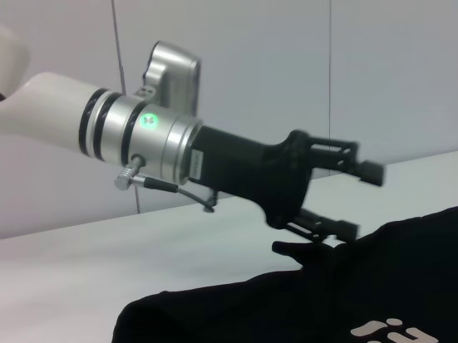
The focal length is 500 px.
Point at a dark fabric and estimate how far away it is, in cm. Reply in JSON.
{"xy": [270, 335], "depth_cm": 43.7}
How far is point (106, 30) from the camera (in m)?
0.755
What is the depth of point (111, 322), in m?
0.487
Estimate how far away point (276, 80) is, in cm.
91.9
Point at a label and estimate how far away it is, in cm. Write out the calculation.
Pixel: (196, 157)
Edges: (195, 178), (197, 150)
Size in the image = √((197 − 195)² + (178 − 150)²) = 28 px
Physical size ≈ 2.7 cm
Distance from the camera = focal length × physical size ÷ size in the image = 500 × 2.7 ÷ 28 = 48.2 cm
